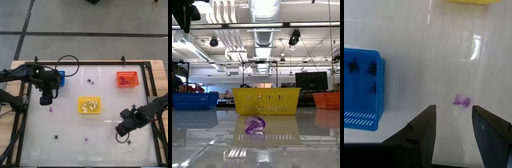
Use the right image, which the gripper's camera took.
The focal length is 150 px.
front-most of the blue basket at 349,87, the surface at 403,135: the surface at 403,135
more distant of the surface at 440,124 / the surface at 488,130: the surface at 440,124
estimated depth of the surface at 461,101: 33 centimetres
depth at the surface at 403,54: 33 centimetres
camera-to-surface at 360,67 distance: 34 centimetres
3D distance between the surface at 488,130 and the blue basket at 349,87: 34 centimetres
